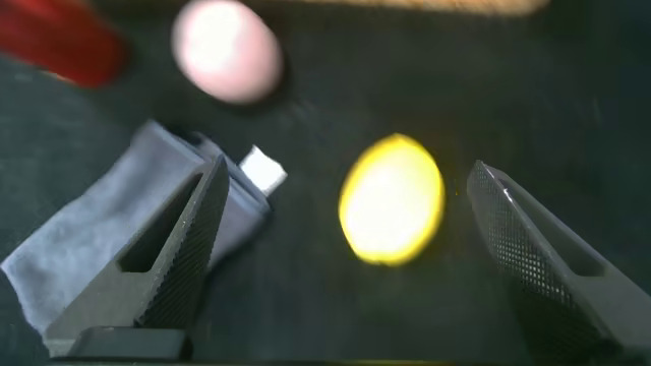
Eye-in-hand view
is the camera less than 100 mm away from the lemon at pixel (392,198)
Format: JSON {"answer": false}
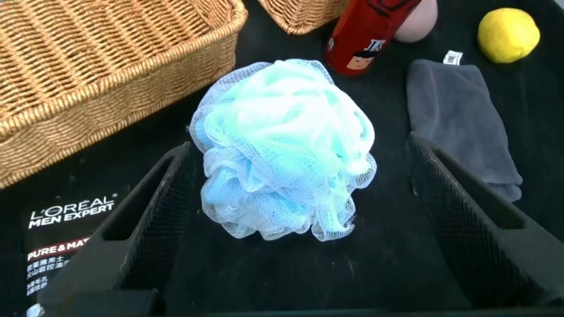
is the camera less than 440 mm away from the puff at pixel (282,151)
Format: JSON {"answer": true}
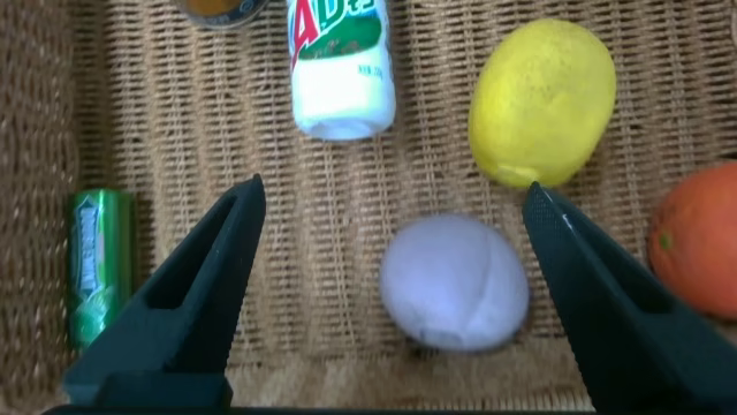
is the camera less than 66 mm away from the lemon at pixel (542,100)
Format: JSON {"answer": false}
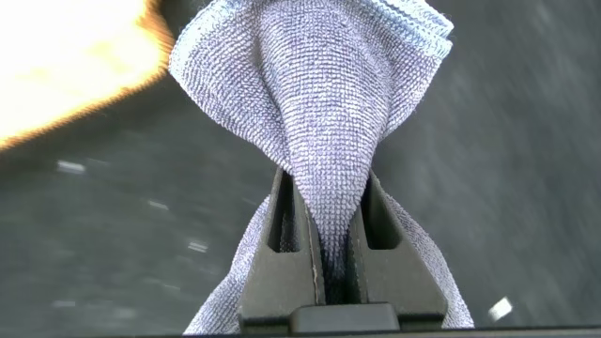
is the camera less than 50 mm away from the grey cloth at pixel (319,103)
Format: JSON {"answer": false}
